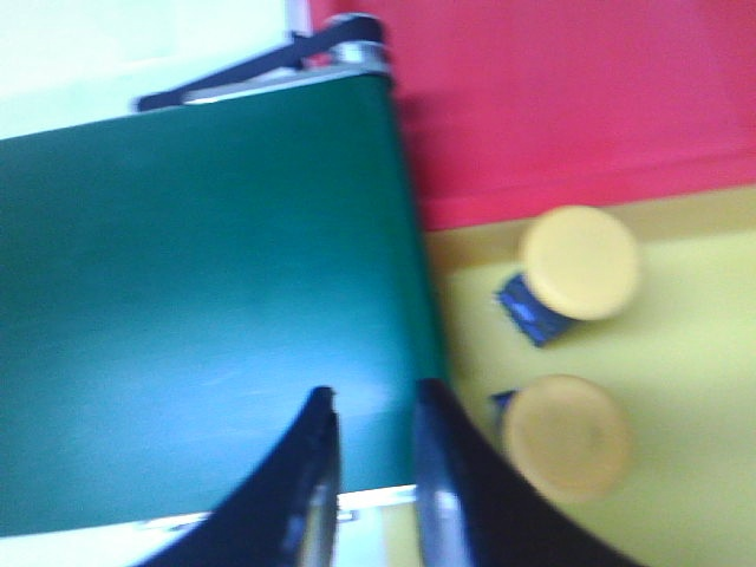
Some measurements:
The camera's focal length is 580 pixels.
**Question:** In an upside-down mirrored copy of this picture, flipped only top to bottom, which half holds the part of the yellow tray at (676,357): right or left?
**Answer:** Right

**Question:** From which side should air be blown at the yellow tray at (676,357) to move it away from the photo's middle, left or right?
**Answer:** Left

